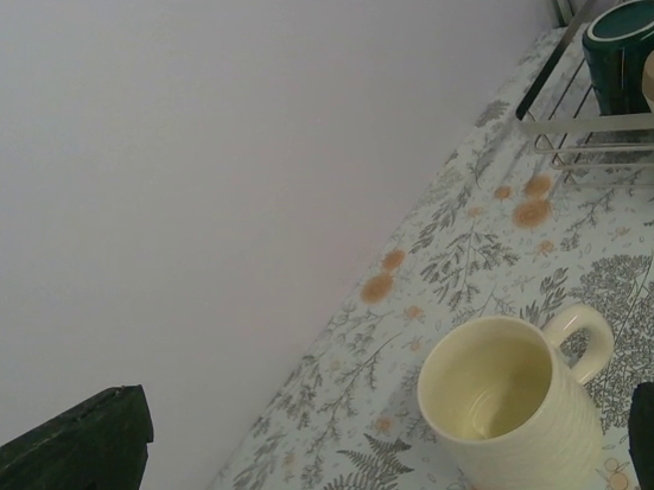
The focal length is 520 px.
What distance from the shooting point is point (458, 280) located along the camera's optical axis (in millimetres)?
497

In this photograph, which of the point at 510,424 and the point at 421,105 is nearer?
the point at 510,424

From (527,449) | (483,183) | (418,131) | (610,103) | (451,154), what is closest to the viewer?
(527,449)

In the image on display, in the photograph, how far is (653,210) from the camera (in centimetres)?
41.8

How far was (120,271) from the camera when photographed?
42.9 cm

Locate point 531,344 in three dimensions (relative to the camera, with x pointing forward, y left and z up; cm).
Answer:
(32.6, -13.3, -6.5)

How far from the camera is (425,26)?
0.60 m

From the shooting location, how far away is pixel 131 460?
95 millimetres

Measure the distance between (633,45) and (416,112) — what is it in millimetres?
250

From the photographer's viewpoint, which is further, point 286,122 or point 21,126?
point 286,122

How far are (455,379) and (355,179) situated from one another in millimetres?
272

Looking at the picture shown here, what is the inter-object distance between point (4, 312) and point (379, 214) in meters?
0.36

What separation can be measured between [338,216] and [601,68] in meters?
0.29

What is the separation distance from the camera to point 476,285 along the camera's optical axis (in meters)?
0.48

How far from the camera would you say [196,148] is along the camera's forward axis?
450 millimetres

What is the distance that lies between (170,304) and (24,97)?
19.1cm

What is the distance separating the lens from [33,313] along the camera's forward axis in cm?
39.6

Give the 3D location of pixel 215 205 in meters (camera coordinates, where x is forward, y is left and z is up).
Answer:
(0.468, 0.098, 0.035)

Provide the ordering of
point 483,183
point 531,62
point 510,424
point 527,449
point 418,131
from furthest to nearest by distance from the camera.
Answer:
point 531,62 > point 418,131 > point 483,183 > point 510,424 > point 527,449

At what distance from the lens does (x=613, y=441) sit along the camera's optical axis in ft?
1.04

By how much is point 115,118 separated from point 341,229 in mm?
250

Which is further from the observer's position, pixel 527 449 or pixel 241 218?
pixel 241 218

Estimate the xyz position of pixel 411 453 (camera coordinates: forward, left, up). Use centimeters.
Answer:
(40.0, -6.6, -16.3)
